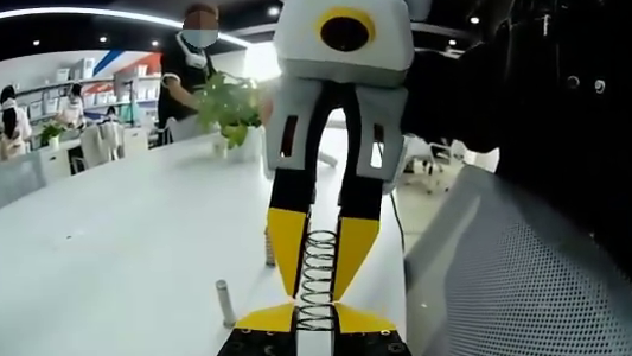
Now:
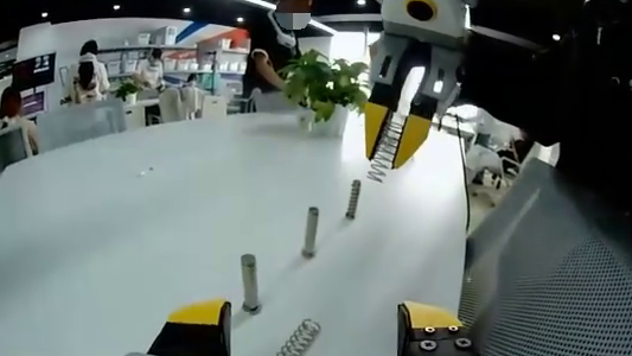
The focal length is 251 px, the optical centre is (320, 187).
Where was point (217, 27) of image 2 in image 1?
[133, 54]
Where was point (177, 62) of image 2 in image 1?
[96, 96]
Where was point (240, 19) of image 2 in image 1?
[155, 43]
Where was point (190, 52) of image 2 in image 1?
[108, 84]
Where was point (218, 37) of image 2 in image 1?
[134, 64]
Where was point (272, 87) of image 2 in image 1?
[186, 110]
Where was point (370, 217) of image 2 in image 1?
hidden
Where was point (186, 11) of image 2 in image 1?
[103, 40]
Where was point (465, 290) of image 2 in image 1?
[410, 316]
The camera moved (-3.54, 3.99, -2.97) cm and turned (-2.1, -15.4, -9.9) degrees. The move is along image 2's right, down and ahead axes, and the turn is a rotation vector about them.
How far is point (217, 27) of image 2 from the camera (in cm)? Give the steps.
Match in image 1: (133, 54)
Lens distortion: too large to triangulate
Depth by eye ≈ 386.9 cm
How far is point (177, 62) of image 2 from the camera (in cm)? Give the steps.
Match in image 1: (96, 96)
Lens distortion: too large to triangulate
Depth by eye ≈ 365.6 cm
